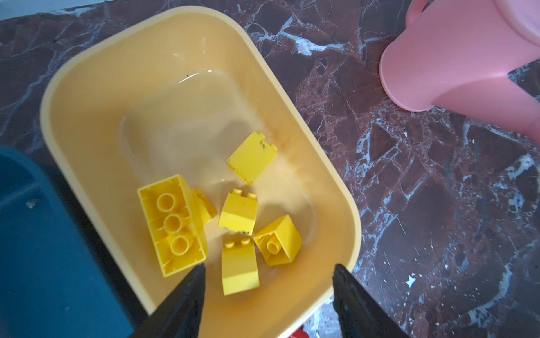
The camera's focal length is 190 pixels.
Would the yellow tub at (175, 87) appear on the left or right if this photo were shown unmirrored?
left
For a person standing where the camera is and facing the same way, which hand, right or left, is farther from the yellow tub at (175, 87)?
right
